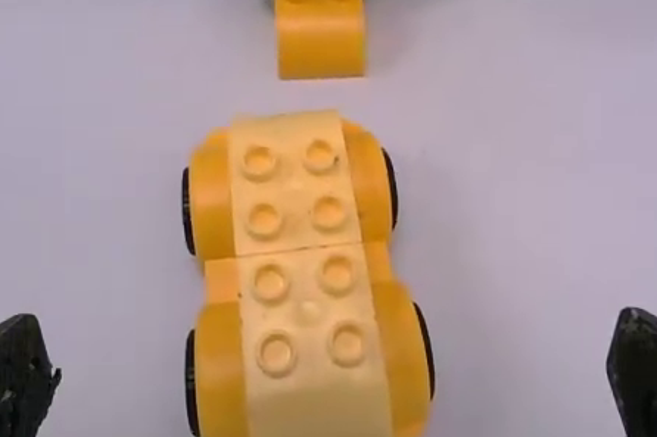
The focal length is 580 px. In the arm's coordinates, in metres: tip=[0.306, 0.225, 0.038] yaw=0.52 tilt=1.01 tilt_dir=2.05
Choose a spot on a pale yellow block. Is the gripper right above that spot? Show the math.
Pale yellow block: at (318, 412)
Where the gripper would land: (318, 385)
Offset right in the picture ≈ 0.001 m
Offset up in the picture ≈ -0.005 m
Picture right, in the arm's axes = (cos(yaw), sin(yaw)) = (cos(0.52), sin(0.52)) = (0.868, 0.497)
Picture up, in the arm's axes = (-sin(yaw), cos(yaw)) = (-0.497, 0.868)
Move = offset right · picture right + offset up · picture up = 0.001 · (0.868, 0.497) + (-0.005) · (-0.497, 0.868) = (0.003, -0.004) m
Target = tip + move = (0.306, 0.225) + (0.003, -0.004) = (0.309, 0.221) m
Length of the move = √(0.003² + (-0.004)²) = 0.005 m
Lined up (within 0.02 m)? 0.005 < 0.02, so yes
